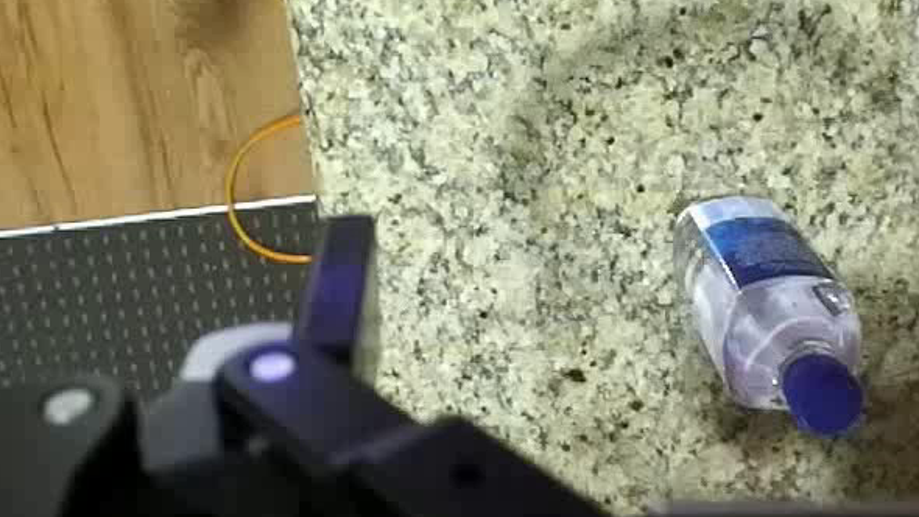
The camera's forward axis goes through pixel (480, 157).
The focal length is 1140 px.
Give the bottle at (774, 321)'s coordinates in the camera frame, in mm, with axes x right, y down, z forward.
131, 74, 510

